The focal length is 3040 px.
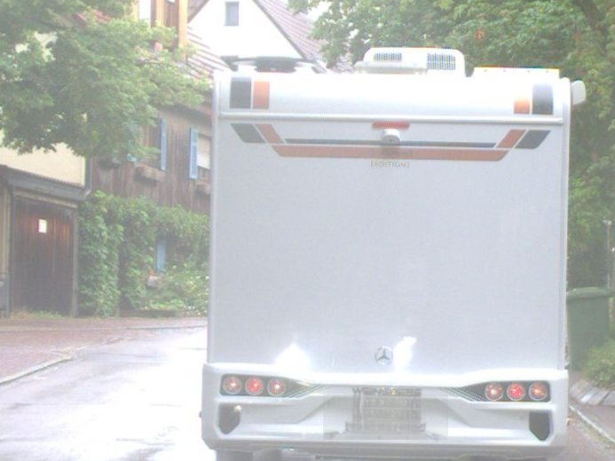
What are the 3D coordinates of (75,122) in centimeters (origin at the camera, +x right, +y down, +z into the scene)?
(-446, -206, 5896)

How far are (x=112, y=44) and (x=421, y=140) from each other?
1442 inches

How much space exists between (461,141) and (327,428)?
189 cm

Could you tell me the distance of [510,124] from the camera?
18.2 m

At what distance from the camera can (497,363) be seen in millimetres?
18160

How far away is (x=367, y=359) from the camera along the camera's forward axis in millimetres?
18159

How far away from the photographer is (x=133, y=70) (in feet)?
179

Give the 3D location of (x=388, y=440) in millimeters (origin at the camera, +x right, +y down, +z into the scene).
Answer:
(482, 1238, 18074)

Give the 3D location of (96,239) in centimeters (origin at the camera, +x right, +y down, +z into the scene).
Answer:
(-431, 19, 6227)

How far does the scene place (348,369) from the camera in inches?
715

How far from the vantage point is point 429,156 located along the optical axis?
18.2m

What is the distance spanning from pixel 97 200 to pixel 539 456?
146 ft

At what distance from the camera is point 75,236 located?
60983 mm

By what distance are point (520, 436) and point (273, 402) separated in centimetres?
148

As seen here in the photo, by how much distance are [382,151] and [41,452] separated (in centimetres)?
521

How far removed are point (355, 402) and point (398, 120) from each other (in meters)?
1.70

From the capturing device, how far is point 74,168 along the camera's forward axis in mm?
63054

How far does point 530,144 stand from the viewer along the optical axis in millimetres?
18084
